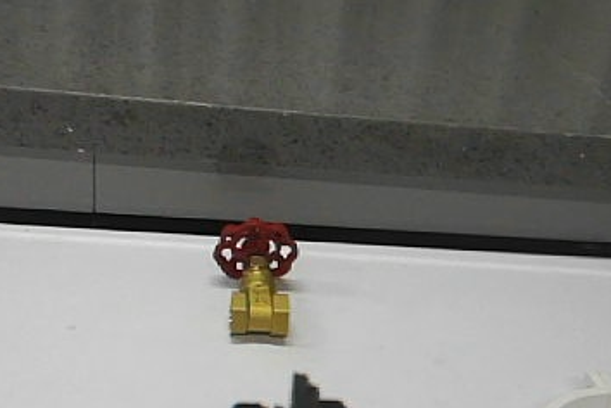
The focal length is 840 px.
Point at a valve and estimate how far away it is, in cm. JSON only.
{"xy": [258, 249], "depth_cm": 52.5}
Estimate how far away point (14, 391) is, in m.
0.434
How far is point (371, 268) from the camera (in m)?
0.577
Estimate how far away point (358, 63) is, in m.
0.648
